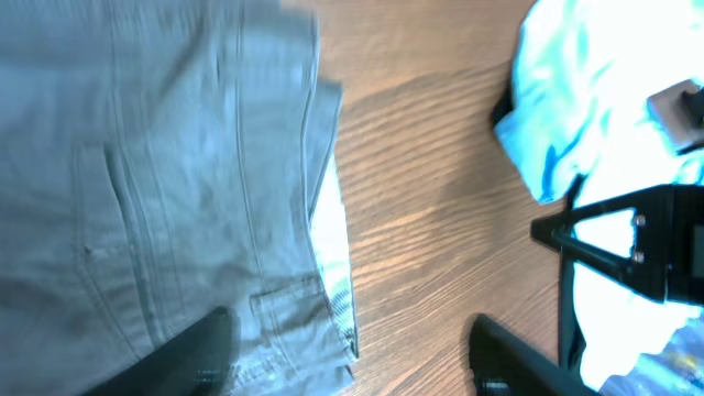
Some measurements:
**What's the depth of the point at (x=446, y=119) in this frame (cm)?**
33.0 cm.

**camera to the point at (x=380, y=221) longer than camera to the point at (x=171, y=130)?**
Yes.

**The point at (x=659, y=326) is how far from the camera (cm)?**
58.7 cm.

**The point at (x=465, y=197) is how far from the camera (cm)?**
36.1 cm.

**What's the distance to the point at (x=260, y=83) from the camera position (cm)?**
24.2 cm.

